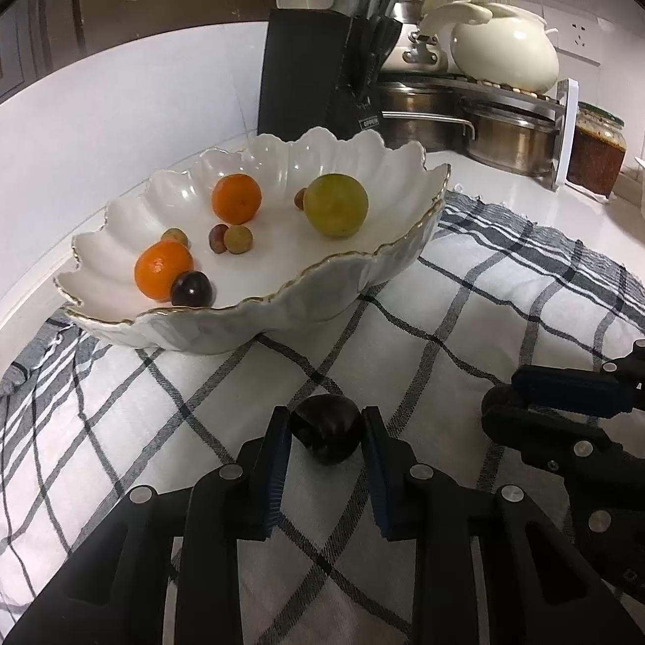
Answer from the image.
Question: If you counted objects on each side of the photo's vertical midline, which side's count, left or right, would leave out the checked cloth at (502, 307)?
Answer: left

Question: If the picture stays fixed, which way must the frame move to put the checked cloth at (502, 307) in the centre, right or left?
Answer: right

